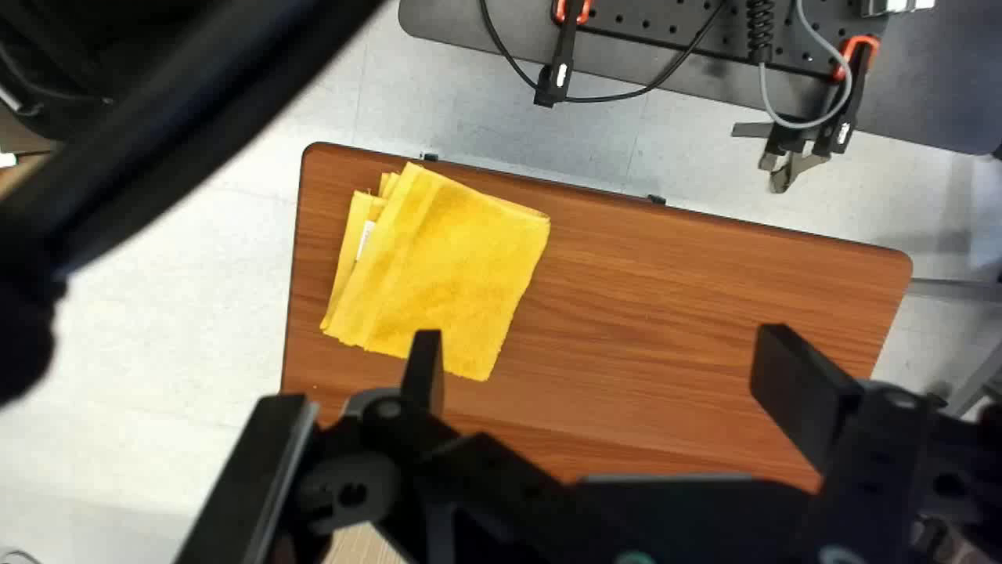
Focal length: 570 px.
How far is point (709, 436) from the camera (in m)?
0.60
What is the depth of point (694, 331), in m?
0.56
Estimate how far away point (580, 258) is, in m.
0.54
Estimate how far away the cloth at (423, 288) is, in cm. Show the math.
Physical size: about 17.3 cm
Endpoints: (397, 357), (463, 184)
Size in pixels = sqrt((463 - 397)^2 + (357 - 184)^2) = 185 px
Depth = focal length * physical size / size in pixels = 570 * 17.3 / 185 = 53.3 cm
